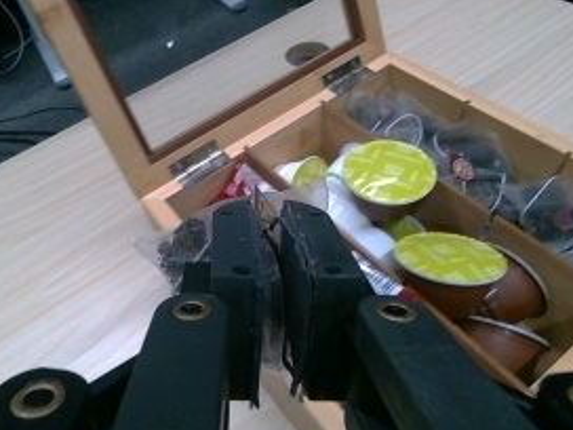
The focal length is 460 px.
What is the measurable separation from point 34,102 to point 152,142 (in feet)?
5.200

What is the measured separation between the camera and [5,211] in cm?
39.4

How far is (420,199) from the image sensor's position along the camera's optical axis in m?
0.272

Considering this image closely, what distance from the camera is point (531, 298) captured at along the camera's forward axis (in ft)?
0.865

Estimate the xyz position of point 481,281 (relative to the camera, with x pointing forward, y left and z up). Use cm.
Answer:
(23.2, -9.2, -3.2)

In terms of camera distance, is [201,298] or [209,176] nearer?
[201,298]

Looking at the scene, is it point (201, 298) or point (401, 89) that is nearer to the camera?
point (201, 298)

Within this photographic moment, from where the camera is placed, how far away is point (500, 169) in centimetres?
32.4

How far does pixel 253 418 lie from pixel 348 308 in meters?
0.225

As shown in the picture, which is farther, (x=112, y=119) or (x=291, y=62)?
(x=291, y=62)

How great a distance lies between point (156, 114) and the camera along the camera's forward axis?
30.1 cm

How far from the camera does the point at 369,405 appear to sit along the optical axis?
0.250 feet

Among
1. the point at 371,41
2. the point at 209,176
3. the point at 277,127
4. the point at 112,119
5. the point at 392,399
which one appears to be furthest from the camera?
the point at 371,41

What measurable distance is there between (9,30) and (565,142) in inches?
85.68

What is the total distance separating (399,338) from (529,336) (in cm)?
20.7

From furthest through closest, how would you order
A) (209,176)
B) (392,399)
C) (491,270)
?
1. (209,176)
2. (491,270)
3. (392,399)

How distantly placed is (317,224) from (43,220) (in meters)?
0.362

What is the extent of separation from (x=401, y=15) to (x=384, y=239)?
0.363m

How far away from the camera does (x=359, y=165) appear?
0.942 ft

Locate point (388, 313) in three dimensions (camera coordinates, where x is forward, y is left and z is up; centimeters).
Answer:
(7.7, -1.6, -1.6)

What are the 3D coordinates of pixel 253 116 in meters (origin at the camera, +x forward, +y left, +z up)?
(0.326, 0.024, 0.070)

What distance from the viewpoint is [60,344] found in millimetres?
311

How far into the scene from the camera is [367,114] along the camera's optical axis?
13.85 inches
